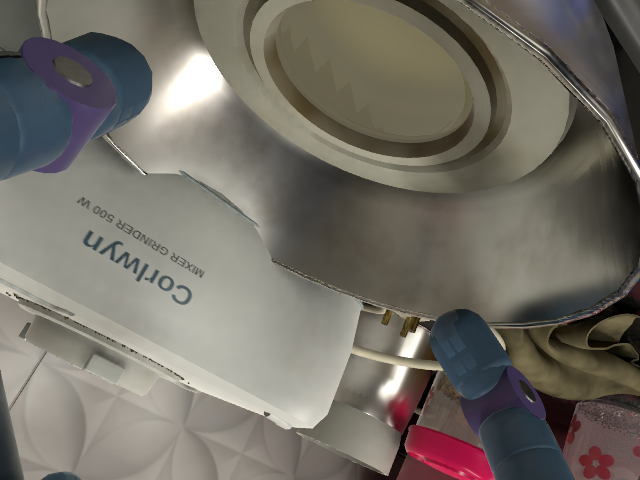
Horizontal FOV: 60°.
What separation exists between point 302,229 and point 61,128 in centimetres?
15.8

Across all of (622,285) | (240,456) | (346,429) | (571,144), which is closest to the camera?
(622,285)

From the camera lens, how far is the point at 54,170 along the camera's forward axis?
0.12 meters

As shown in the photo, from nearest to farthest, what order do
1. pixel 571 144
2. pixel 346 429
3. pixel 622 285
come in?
pixel 622 285
pixel 571 144
pixel 346 429

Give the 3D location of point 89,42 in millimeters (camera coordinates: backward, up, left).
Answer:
(-124, 44, 52)

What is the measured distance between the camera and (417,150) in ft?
0.68

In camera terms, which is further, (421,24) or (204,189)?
(204,189)

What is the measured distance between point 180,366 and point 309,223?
3.32 inches

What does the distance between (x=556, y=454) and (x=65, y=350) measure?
22.4 cm

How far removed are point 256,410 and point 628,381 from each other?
0.23 metres

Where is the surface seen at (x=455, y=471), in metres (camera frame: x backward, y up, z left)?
(-0.424, -0.178, -0.104)

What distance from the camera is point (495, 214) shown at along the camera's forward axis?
22.0 cm

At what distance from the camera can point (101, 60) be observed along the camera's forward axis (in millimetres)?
121

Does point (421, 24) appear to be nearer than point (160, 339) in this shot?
Yes

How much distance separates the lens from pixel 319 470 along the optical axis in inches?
25.07

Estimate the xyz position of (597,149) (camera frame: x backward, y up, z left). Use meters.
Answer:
(-0.169, 0.028, -0.085)

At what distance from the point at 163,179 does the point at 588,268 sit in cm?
16.2

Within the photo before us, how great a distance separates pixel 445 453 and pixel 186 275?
281mm

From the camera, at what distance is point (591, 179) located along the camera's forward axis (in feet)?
0.56

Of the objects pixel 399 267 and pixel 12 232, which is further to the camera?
pixel 399 267

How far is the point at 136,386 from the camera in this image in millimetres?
291

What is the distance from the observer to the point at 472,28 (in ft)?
0.48

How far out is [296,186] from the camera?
0.26 meters
